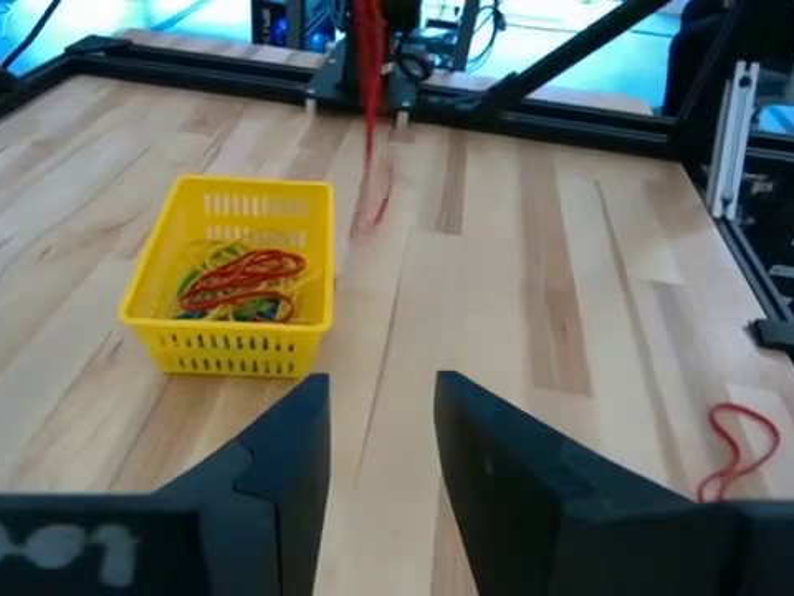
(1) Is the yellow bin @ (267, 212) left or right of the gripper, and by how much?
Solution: Left by 6.5 cm.
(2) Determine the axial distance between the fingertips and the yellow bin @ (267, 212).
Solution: 30.2 cm.
